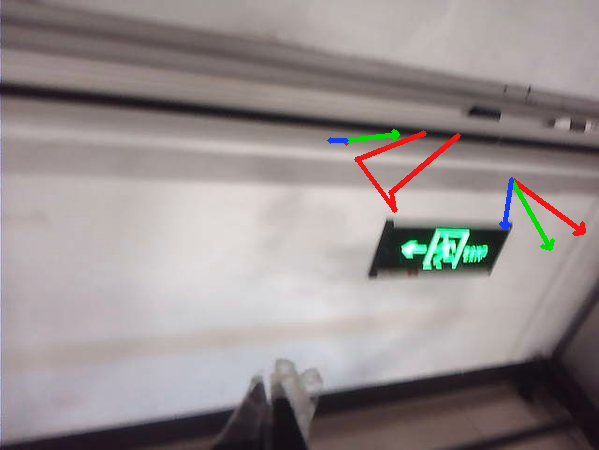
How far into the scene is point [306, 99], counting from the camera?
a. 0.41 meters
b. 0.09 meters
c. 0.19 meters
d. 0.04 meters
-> a. 0.41 meters
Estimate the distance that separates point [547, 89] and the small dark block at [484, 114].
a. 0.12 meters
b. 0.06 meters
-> a. 0.12 meters
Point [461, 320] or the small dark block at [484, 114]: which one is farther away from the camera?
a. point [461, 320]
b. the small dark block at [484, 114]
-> a. point [461, 320]
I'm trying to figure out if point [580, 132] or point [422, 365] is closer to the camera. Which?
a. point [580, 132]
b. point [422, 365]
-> a. point [580, 132]
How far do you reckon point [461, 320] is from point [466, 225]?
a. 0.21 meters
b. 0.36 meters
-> b. 0.36 meters
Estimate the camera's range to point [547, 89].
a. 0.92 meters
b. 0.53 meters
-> b. 0.53 meters
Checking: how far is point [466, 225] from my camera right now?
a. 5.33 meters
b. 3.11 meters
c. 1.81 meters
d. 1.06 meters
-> d. 1.06 meters
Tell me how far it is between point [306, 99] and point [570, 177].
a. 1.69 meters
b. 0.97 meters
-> b. 0.97 meters
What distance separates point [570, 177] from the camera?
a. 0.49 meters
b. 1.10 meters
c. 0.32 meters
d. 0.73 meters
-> b. 1.10 meters
